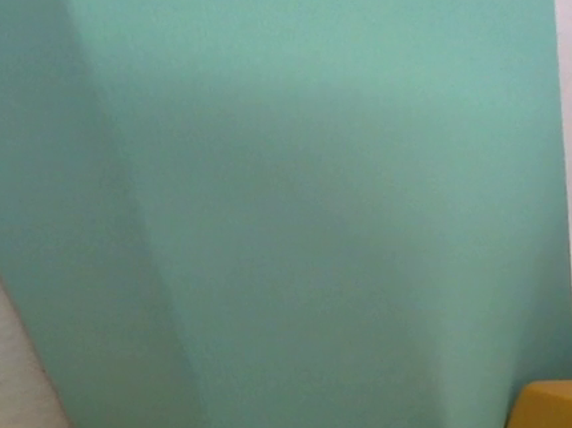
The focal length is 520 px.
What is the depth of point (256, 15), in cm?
6.3
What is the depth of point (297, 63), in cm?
6.8
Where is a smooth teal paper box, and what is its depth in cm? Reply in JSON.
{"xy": [266, 204], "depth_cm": 6.7}
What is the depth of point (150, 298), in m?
0.062
